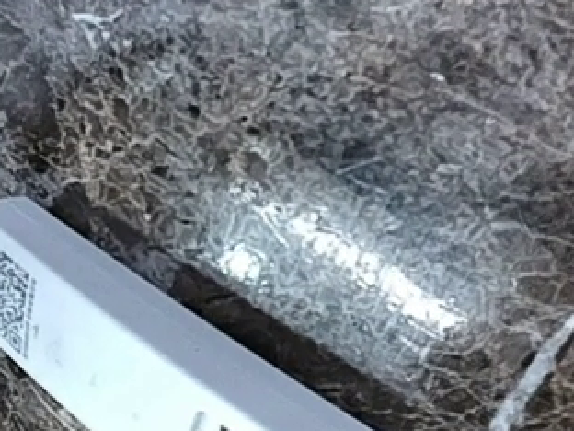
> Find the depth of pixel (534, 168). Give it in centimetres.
10.0 centimetres
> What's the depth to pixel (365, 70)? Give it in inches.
4.4 inches
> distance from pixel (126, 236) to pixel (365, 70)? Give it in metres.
0.074 metres
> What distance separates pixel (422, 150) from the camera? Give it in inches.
4.3 inches
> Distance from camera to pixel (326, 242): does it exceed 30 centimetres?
no
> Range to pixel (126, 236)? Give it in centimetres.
15.3 centimetres
